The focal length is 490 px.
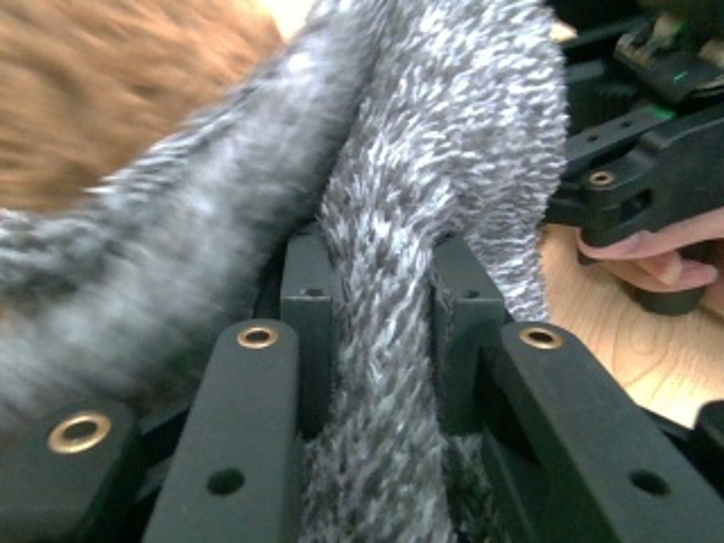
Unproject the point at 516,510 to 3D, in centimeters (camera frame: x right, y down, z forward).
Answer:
(2.0, 3.1, 6.5)

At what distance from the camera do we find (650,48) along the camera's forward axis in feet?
0.502

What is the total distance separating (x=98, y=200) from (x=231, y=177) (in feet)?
0.084

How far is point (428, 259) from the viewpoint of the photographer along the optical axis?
89mm

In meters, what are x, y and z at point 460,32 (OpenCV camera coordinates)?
(0.019, -0.047, 0.096)

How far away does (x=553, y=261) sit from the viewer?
23.1 centimetres

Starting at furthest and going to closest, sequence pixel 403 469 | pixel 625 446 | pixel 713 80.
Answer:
pixel 713 80
pixel 403 469
pixel 625 446

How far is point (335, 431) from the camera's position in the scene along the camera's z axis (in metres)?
0.080

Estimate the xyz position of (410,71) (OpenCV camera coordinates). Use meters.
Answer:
(0.009, -0.039, 0.095)

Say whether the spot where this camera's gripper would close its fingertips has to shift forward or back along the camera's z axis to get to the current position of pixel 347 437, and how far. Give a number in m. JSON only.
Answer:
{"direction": "back", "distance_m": 0.029}

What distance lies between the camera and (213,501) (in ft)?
0.154

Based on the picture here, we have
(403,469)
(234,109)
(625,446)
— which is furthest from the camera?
(234,109)

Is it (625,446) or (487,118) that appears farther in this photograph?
(487,118)

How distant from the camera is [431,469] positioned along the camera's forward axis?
7.7cm

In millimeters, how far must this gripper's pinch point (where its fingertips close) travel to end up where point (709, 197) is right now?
102

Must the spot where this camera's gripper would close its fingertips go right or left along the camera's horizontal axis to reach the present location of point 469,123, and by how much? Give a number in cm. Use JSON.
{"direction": "right", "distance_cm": 2.0}

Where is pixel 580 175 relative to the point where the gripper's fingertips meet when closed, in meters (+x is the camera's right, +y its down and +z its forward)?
(0.058, -0.021, 0.025)

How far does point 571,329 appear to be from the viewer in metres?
0.213

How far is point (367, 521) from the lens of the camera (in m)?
0.076

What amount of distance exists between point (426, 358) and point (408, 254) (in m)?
0.018

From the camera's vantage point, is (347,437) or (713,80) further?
(713,80)

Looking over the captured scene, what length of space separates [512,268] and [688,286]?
0.413 ft

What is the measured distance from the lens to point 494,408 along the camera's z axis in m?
0.076

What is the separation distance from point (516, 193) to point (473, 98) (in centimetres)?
2.1

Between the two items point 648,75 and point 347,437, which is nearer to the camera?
point 347,437
